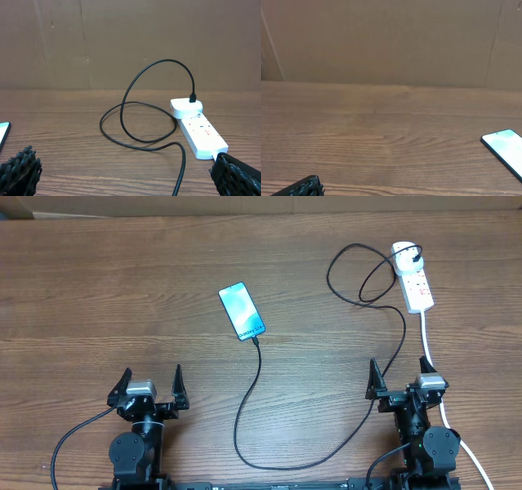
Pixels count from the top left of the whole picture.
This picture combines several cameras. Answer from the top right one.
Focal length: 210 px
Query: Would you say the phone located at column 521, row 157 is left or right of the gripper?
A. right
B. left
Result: A.
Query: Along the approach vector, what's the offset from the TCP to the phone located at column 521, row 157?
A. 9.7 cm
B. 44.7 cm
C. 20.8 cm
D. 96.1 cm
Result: C.
